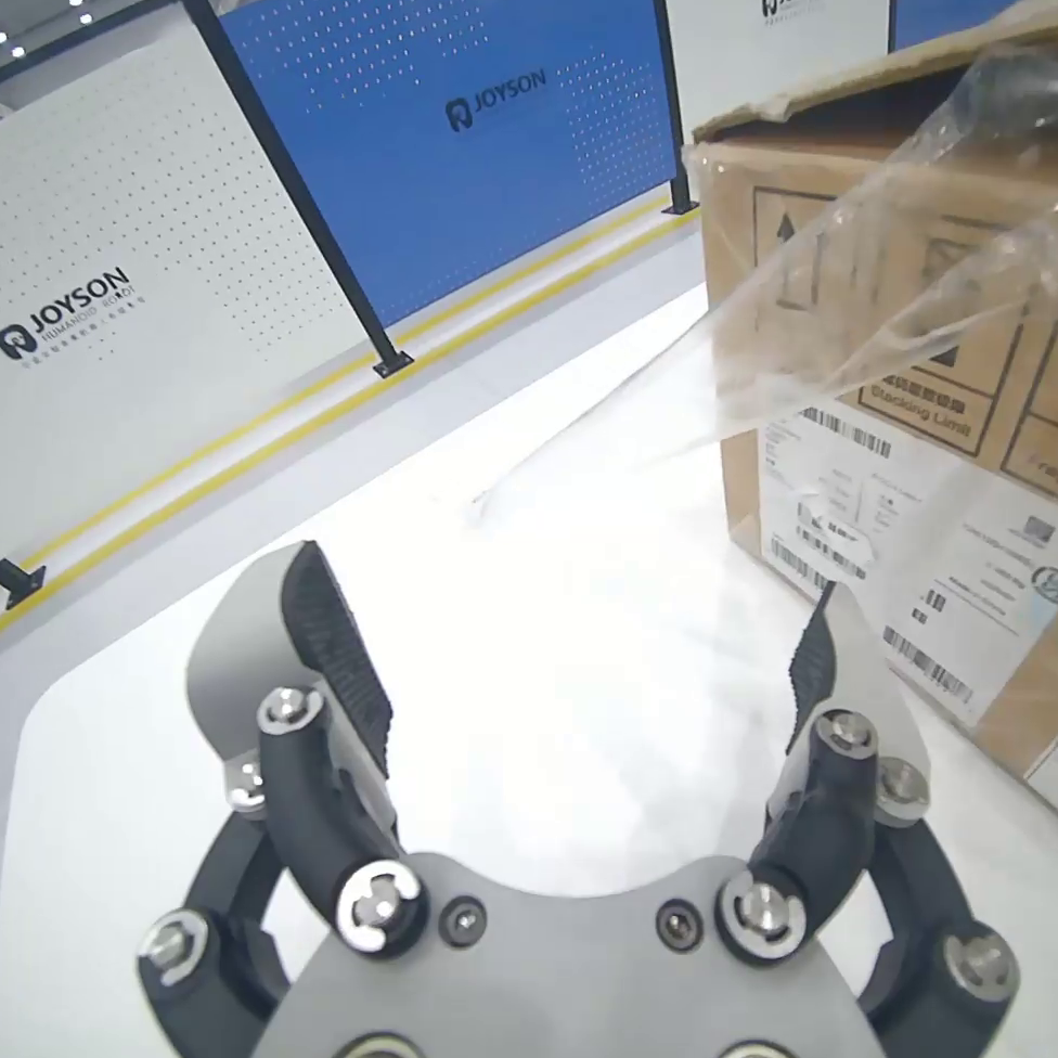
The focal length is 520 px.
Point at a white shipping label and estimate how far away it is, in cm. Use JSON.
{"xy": [846, 482], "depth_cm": 15.8}
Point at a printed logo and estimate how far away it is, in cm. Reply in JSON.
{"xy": [461, 113], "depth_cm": 165.9}
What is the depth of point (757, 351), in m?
0.163
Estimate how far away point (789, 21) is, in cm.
209.4
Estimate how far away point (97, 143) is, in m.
1.241
